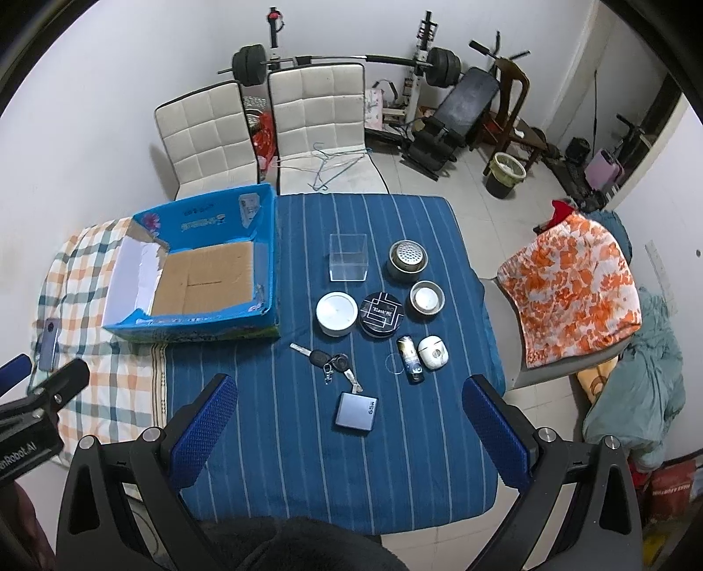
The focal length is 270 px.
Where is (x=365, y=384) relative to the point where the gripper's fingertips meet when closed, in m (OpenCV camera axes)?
(0.027, 0.103, 0.293)

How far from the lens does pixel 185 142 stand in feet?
2.88

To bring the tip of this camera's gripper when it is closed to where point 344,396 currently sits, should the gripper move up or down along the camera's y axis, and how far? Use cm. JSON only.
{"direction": "down", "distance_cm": 11.0}

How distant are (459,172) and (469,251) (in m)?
0.73

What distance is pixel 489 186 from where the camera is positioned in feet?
5.25

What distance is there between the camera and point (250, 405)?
399 mm

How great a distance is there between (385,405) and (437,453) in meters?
0.12

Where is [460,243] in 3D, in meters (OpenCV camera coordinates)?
(0.241, -0.117, 0.540)

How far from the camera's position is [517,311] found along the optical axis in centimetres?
78.7

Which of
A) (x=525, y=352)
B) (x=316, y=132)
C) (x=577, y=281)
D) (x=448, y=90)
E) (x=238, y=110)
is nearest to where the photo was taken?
(x=577, y=281)

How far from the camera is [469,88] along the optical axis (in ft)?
4.14

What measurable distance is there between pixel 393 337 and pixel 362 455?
205 millimetres

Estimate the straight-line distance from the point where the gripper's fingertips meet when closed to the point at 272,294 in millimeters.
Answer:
259

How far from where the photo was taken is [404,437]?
1.270ft

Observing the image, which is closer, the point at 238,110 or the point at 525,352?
the point at 525,352

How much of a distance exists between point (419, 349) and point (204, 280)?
42.6 cm

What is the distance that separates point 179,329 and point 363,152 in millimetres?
1071

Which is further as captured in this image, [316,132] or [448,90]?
[448,90]

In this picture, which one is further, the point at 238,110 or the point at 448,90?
the point at 448,90

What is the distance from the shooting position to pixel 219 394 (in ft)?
0.33

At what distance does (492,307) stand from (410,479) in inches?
24.96

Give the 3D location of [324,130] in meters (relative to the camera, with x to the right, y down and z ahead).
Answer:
(-0.107, -0.734, 1.022)

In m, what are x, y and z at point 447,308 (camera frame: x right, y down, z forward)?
(0.182, 0.019, 0.479)

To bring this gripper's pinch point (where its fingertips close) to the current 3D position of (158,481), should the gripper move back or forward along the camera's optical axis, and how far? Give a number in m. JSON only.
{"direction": "back", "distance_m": 0.081}

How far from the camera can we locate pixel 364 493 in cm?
34.7

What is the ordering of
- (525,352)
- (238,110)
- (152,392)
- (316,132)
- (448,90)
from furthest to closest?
(448,90) > (316,132) > (238,110) > (525,352) > (152,392)

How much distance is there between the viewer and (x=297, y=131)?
1.00 metres
